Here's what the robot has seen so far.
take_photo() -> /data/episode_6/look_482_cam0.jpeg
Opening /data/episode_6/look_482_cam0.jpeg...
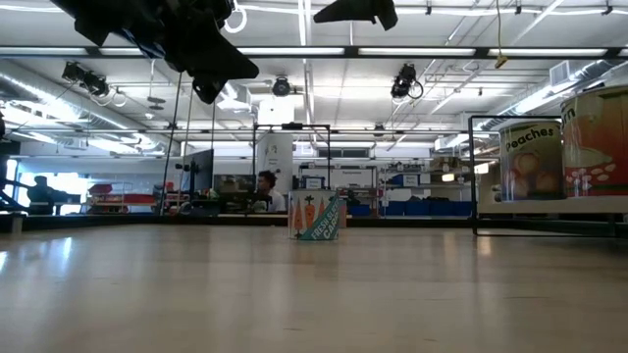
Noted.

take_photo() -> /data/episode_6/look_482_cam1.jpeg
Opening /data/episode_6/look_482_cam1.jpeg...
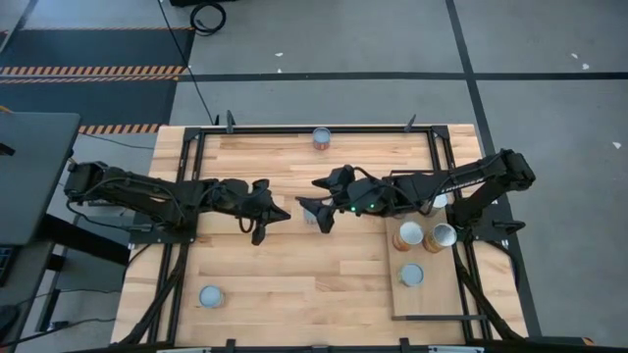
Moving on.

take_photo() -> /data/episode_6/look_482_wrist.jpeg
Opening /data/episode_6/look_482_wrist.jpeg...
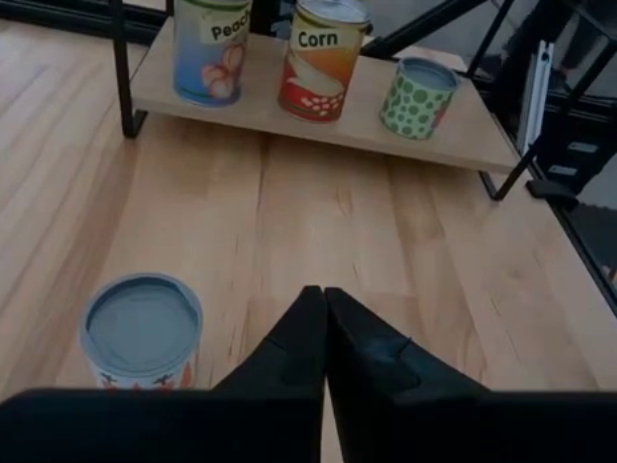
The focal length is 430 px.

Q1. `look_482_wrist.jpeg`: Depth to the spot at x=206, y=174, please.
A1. Somewhere near 41.8 centimetres.

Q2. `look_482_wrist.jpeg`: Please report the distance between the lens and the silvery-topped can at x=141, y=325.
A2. About 22.0 centimetres.

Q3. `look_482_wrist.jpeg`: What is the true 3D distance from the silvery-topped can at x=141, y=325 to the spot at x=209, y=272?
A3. Roughly 12.1 centimetres.

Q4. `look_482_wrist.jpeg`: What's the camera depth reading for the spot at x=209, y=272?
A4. 33.9 centimetres, roughly.

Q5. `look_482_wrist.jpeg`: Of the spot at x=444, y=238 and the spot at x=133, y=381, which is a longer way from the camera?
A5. The spot at x=444, y=238 lies farther out.

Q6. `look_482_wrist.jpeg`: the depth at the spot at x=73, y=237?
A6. Approximately 33.2 centimetres.

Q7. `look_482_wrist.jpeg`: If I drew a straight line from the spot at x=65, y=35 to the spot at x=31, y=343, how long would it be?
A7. roughly 44.6 centimetres

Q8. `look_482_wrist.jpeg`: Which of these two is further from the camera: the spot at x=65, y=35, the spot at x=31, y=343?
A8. the spot at x=65, y=35

